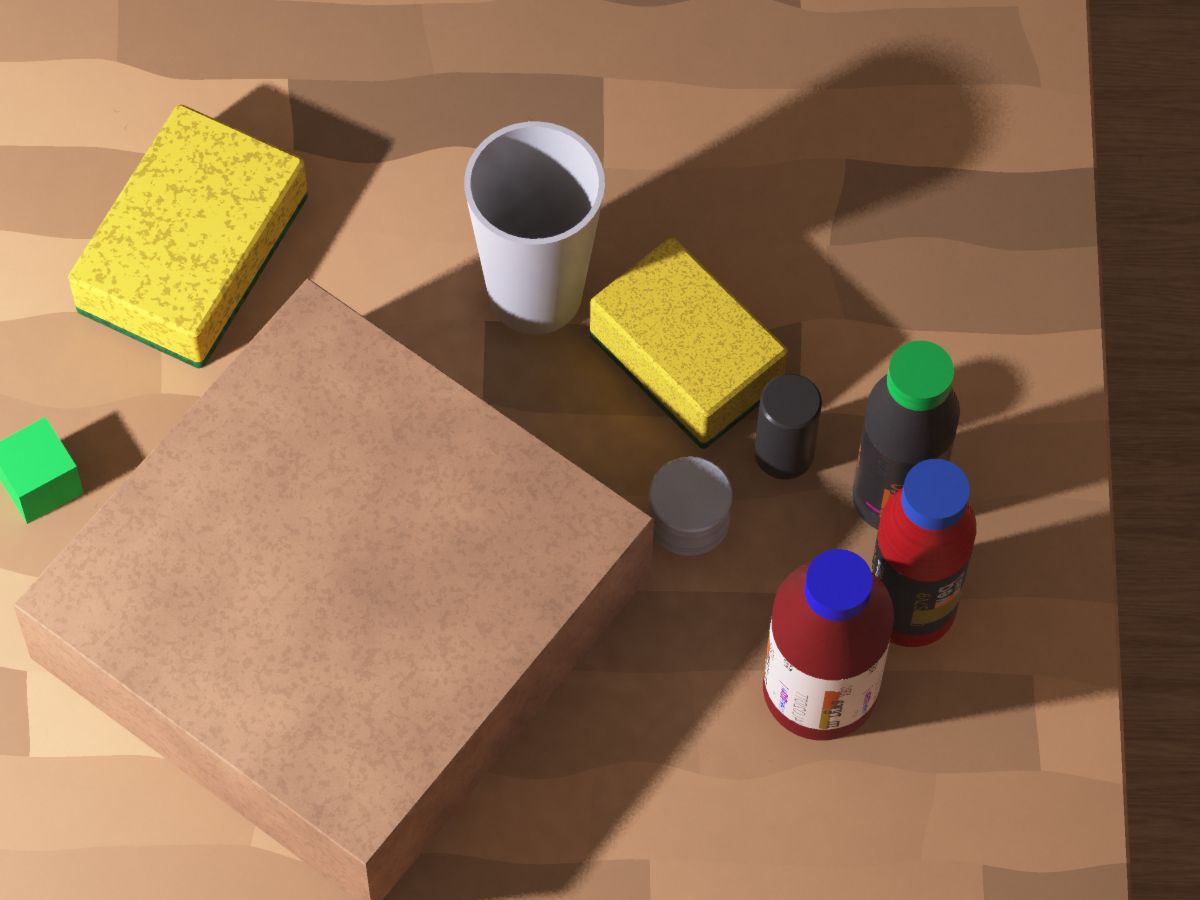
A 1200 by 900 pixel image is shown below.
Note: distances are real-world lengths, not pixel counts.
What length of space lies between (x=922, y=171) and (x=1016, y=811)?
0.350 metres

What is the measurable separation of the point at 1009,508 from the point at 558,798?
0.884 feet

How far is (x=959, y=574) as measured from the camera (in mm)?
1771

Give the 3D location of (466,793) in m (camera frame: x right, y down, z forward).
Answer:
(-0.063, 0.163, 1.794)

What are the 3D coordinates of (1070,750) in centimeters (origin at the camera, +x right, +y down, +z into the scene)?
(22.6, 14.4, 181.4)

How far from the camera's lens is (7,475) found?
1834mm

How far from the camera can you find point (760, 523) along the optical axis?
1.863 m

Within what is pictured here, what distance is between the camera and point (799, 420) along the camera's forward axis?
1820 mm

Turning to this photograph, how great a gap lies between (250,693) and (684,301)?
0.301 meters

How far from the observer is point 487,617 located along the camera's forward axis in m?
1.766

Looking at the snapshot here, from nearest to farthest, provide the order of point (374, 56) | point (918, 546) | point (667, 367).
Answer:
point (918, 546), point (667, 367), point (374, 56)

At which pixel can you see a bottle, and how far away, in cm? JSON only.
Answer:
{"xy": [905, 424], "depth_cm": 176.2}

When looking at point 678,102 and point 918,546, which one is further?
point 678,102

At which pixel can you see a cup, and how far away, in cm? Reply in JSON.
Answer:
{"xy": [534, 203], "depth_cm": 188.2}

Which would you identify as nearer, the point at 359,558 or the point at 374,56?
the point at 359,558

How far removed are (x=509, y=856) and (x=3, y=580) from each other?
28.5 cm

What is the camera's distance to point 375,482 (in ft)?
5.890

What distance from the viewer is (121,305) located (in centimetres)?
187.1

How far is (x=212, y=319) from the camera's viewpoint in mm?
1873
